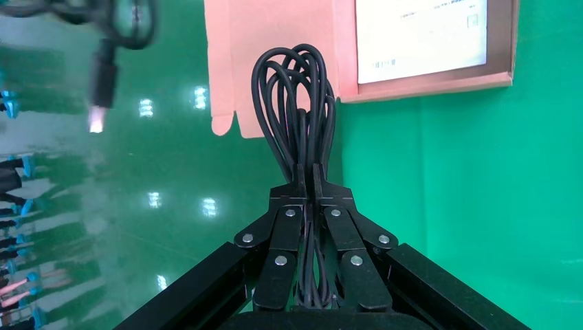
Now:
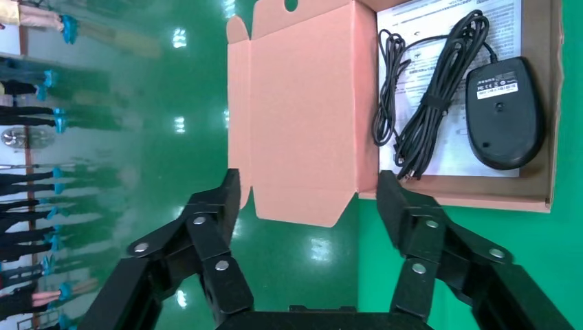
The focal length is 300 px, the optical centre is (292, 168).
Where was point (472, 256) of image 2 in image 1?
on the gripper
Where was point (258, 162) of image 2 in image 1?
[240, 85]
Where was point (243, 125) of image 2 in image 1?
[223, 51]
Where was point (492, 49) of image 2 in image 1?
out of view
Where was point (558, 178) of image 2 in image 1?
[520, 58]
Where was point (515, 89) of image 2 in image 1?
out of view
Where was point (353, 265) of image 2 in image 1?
[337, 178]
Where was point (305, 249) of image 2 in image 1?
hidden
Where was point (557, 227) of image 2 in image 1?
[519, 103]
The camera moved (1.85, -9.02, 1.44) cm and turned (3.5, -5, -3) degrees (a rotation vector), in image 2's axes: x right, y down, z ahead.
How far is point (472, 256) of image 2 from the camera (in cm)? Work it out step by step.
Same point in image 1: it moves with the camera, so can't triangulate
Estimated depth ~ 10.4 cm
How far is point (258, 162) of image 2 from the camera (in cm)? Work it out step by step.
Same point in image 1: (240, 85)
Lens distortion: small
With the camera's turn undone = (240, 85) rotated by (-3.5, 5, 3) degrees = (271, 103)
Parallax in y = 103 - 162 = -59 px
Pixels from centre = 103 - 168 = -65 px
Depth = (focal length * move down - pixels from centre * move ahead) / parallax = (300 * (-9.02) - (-65) * 1.44) / (-59) = (-2706 - (-93.6)) / (-59) = -2612.4 / (-59) = 44.3 cm
